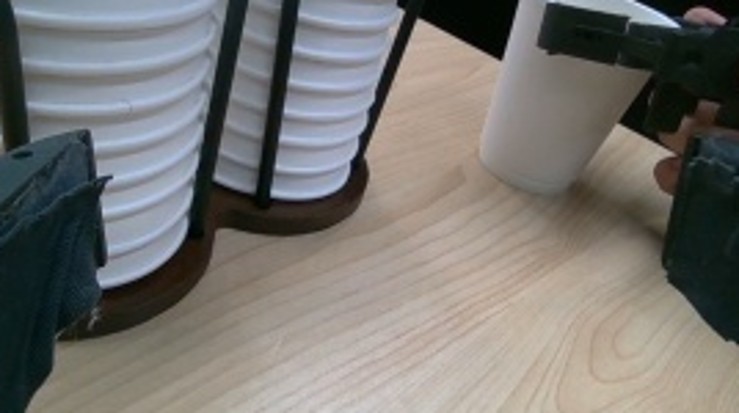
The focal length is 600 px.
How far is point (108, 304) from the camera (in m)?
0.201
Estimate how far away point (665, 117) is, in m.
0.294
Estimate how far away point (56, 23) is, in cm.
14.7
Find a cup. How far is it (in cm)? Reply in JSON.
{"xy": [550, 92], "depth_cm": 31.6}
